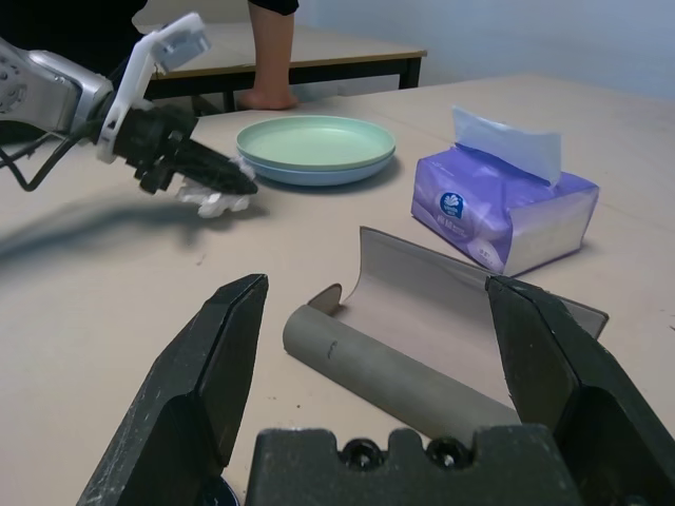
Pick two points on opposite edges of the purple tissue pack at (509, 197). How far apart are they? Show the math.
Actual size ≈ 14.8 cm
Edges: (417, 164), (587, 226)
Size in pixels = √((587 - 417)² + (226 - 164)²) = 181 px
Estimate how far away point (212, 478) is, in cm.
8.5
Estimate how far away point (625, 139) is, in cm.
63.7
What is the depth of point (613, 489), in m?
0.070
